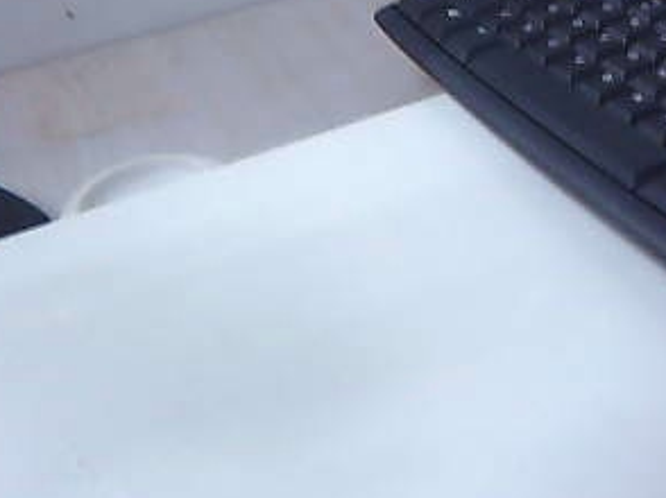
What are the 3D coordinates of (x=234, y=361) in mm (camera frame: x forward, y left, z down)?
(344, 33, 37)

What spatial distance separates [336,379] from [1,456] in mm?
107

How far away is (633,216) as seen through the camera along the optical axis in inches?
13.67

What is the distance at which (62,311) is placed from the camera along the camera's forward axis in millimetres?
375

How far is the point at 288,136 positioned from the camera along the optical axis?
521 mm

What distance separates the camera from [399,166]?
0.420 metres

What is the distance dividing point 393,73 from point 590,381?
0.921ft

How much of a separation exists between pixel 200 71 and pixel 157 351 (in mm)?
267

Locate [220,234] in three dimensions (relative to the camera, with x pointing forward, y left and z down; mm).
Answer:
(399, 44, -6)

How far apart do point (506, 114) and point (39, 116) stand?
10.81 inches

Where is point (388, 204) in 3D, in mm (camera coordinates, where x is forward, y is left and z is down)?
(400, -22, -17)

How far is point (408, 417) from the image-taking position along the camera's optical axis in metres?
0.316

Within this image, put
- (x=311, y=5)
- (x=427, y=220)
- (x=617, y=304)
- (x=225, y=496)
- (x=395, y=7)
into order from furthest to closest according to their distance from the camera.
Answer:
(x=311, y=5) > (x=395, y=7) > (x=427, y=220) > (x=617, y=304) > (x=225, y=496)

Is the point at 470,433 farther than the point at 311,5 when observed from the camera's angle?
No

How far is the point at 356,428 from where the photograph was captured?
1.033 feet

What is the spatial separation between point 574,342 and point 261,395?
10.1cm

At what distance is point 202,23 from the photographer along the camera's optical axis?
628 millimetres

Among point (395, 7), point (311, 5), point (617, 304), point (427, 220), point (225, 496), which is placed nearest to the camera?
point (225, 496)

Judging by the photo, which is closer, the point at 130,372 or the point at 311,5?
the point at 130,372

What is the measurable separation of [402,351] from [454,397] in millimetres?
27

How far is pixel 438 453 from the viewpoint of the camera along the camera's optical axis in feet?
0.997

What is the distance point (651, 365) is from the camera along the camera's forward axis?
319 millimetres

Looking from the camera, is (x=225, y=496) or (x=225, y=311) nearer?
(x=225, y=496)
